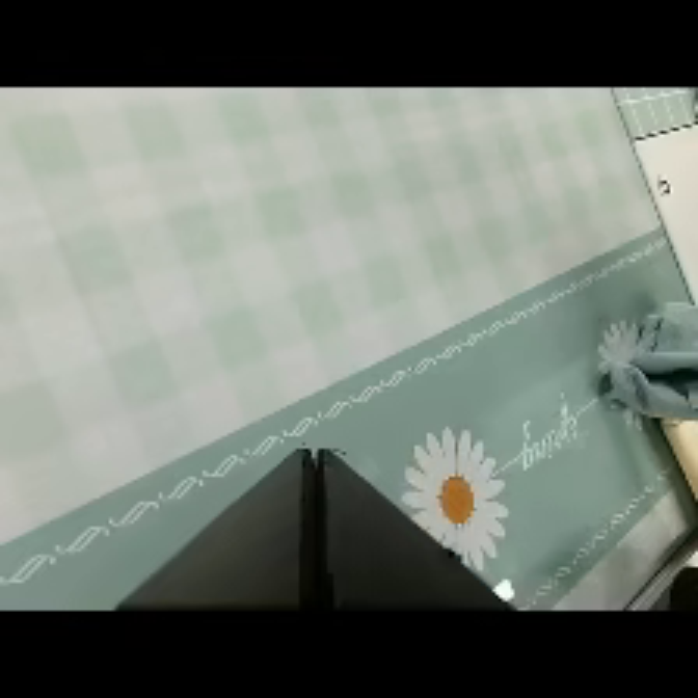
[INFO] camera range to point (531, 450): 67.1cm.
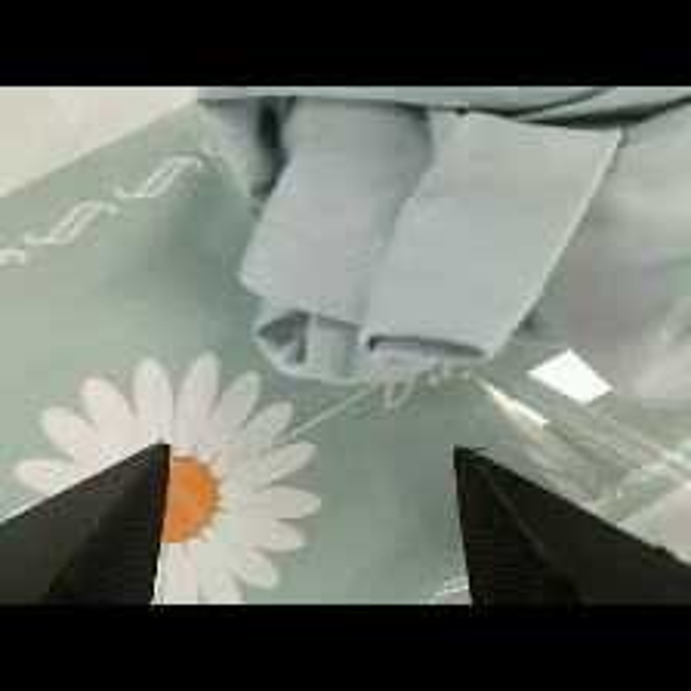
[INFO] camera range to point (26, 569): 7.5cm.
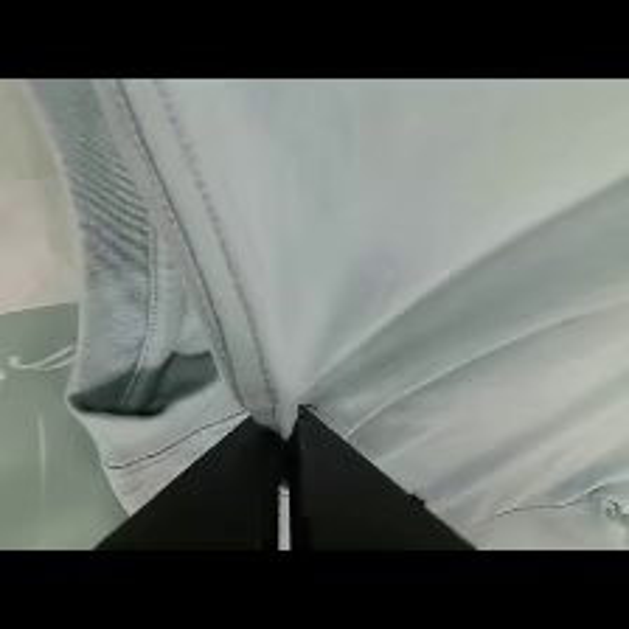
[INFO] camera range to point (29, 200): 18.0cm.
